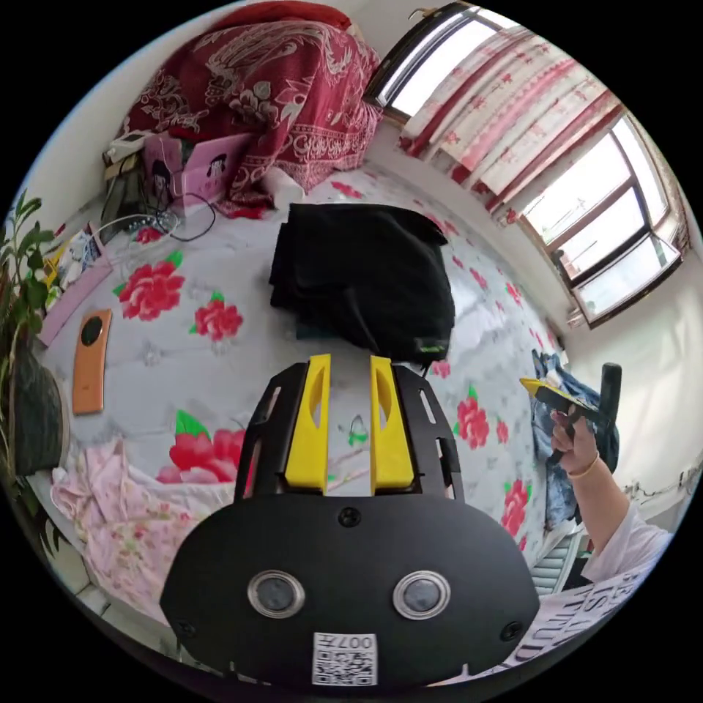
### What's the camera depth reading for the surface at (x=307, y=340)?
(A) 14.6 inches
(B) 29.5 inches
A

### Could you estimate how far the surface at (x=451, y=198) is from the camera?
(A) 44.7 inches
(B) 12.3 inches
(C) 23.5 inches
A

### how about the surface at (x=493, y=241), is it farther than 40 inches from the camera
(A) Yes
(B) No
A

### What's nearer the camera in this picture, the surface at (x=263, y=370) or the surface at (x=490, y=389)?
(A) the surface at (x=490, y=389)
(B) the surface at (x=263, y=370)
B

